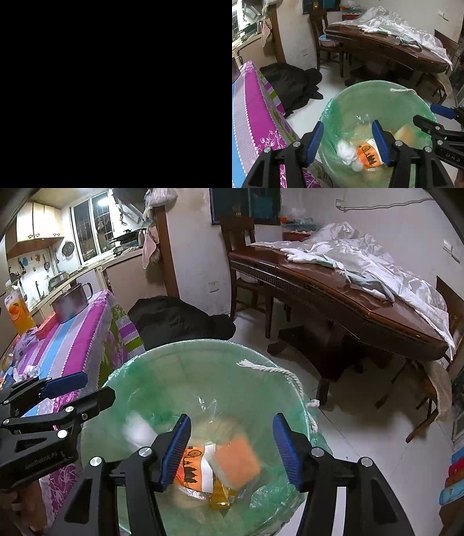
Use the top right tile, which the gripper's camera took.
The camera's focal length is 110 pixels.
In this image, the depth of pixel (367, 40) is roughly 49.7 cm.
Taking the green-lined trash bin located at (381, 94) as the reference, pixel (364, 57) is farther away by 33.9 cm.
Of the two, the orange printed wrapper located at (368, 157) and pixel (307, 169), the one nearest the camera is pixel (307, 169).
The distance from the camera to pixel (313, 43) comes out to 138.1 cm.
In this image, the depth of pixel (412, 26) is roughly 106.4 cm.
The distance separating pixel (313, 43) and the green-lined trash bin located at (381, 94) is roughly 149.0 cm.
